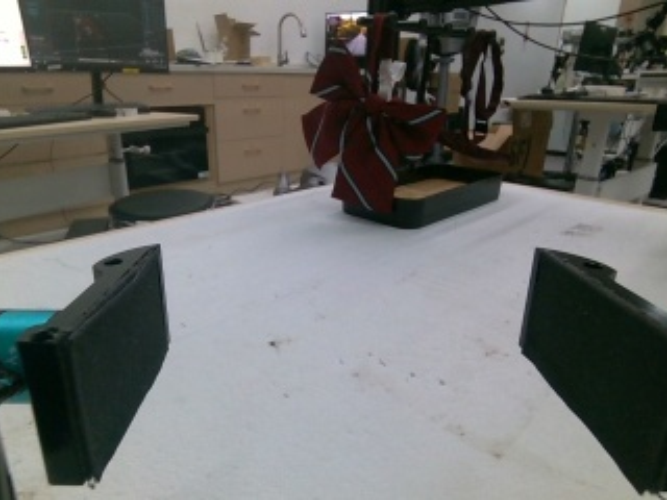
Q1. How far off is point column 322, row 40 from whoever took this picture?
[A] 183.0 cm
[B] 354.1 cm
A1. B

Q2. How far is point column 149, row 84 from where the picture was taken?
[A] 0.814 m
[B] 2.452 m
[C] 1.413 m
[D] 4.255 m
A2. B

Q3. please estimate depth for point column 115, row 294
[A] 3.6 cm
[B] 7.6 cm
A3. B

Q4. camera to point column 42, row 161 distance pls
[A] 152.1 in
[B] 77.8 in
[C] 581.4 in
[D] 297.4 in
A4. B

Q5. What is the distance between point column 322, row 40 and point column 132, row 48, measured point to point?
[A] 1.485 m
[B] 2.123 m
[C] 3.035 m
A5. B

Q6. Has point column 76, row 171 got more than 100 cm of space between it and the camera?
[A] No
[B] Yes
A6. B

